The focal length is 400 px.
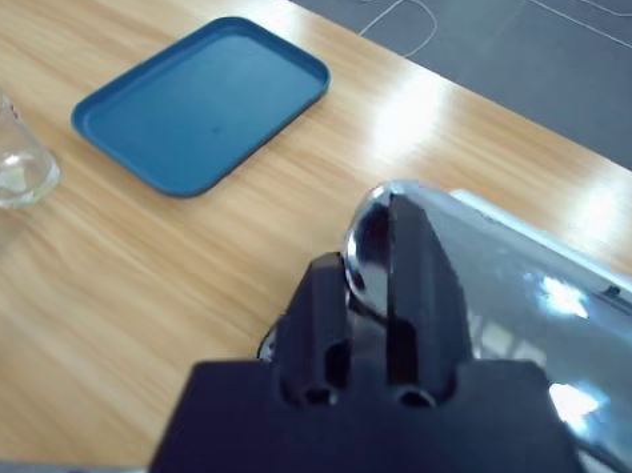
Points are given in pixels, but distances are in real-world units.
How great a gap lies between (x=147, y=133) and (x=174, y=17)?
0.19 metres

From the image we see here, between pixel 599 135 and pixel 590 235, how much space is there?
4.703 feet

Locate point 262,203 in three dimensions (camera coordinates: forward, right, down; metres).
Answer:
(0.381, -0.049, -0.030)

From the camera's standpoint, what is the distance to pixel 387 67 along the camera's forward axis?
47.9cm

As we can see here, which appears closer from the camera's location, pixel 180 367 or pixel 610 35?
pixel 180 367

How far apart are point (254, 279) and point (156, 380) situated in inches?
4.10

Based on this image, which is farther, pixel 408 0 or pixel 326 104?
pixel 408 0

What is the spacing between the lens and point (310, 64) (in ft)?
1.55

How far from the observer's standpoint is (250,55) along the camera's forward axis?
0.48 meters

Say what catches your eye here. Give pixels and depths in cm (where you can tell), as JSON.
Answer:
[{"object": "coffee", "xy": [12, 177], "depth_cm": 35.6}, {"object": "glass", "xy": [2, 152]}, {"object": "blue tray", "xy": [202, 104], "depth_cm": 44.2}]

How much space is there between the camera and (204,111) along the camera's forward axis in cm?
43.8

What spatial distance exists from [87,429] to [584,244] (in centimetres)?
44.3

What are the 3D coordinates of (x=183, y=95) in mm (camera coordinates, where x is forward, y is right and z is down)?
(450, -137, -147)

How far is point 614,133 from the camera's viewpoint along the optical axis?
1463 millimetres

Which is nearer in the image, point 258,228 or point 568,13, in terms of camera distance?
point 258,228

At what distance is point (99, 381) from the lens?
302 mm

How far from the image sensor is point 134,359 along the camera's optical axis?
12.19 inches

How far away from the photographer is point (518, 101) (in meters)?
1.55
